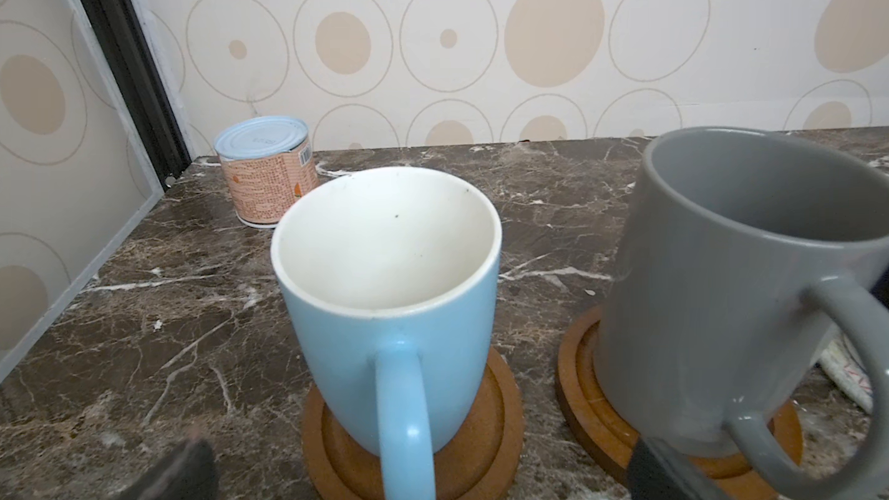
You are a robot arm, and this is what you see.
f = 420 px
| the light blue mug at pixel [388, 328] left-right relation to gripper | left |
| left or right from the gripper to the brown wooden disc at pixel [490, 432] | right |
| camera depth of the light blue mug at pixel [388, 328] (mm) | 122 |
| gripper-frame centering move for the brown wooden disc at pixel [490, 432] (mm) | 31 right; 85 down |
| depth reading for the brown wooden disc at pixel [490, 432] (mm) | 199 |
